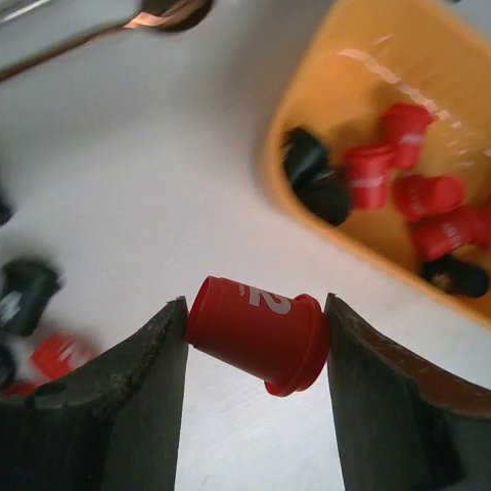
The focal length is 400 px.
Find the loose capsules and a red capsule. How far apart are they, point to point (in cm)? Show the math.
Loose capsules: at (25, 295), depth ≈ 23.1 cm
Red capsule: at (257, 327), depth ≈ 12.6 cm
Offset across the image ≈ 12.8 cm
Depth offset = 23.1 - 12.6 = 10.5 cm
Total distance = √(offset across the image² + depth offset²) = √(12.8² + 10.5²) = 16.6 cm
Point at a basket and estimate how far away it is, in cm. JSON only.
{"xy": [477, 102], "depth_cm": 30.2}
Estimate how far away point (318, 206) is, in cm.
26.2
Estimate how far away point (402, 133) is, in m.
0.287
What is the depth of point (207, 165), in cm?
28.1
